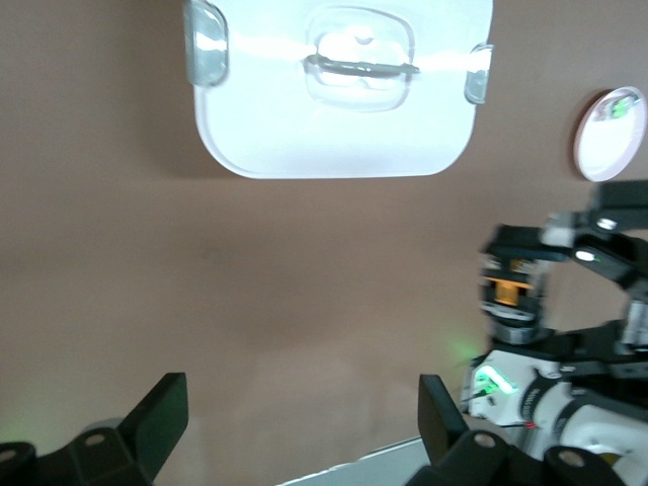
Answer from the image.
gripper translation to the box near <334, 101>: right 18mm / up 190mm / forward 256mm
